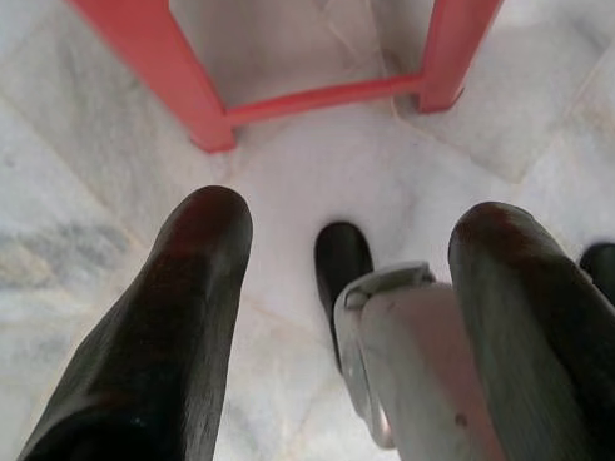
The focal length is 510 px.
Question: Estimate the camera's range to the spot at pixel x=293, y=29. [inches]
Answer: The spot at pixel x=293, y=29 sits about 24.6 inches away.

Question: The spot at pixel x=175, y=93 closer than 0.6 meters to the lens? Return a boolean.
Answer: true

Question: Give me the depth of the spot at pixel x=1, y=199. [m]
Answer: It's 0.662 meters away.

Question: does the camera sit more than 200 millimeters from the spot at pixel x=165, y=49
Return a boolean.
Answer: true

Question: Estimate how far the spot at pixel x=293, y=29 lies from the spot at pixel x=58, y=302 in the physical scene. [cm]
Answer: Best guess: 46.3 centimeters.

